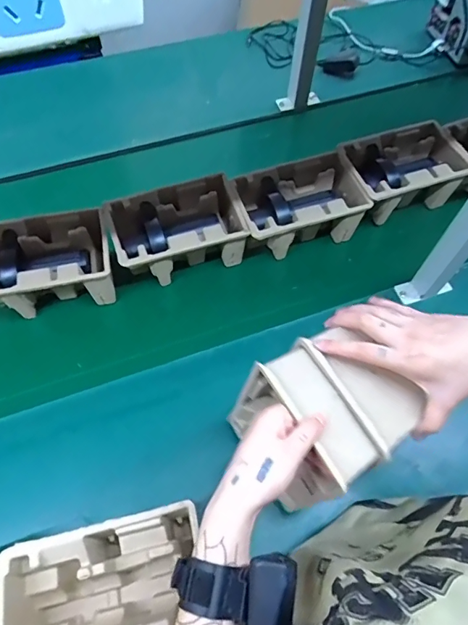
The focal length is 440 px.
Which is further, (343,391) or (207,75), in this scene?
(207,75)

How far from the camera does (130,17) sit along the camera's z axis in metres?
0.24

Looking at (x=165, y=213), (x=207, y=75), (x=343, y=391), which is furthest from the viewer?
(x=207, y=75)

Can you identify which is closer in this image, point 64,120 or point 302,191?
point 302,191

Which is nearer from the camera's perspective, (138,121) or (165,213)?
(165,213)

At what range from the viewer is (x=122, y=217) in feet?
2.43

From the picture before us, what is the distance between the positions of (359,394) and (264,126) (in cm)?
85.7

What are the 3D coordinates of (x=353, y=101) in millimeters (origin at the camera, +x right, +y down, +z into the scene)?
(295, -520, 1093)

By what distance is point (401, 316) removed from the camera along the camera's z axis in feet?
1.47

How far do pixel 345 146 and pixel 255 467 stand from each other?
2.179ft

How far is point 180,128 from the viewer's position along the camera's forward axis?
3.732 feet

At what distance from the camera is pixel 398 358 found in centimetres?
42.2

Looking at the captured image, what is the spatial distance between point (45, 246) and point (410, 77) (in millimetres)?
968

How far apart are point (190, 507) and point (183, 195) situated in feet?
1.64

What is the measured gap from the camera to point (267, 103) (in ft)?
3.38

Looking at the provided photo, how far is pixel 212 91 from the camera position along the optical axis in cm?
107.1

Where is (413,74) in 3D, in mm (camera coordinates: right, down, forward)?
(447, -593, 1102)

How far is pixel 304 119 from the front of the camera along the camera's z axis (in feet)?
3.60

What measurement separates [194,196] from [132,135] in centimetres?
51.6

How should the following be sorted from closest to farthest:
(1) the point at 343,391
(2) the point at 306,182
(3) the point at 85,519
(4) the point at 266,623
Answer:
(4) the point at 266,623 → (1) the point at 343,391 → (3) the point at 85,519 → (2) the point at 306,182

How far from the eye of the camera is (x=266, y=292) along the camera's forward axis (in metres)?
0.85

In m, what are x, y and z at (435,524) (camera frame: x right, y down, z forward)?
(0.158, 0.167, 0.348)

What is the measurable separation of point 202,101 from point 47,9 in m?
0.93
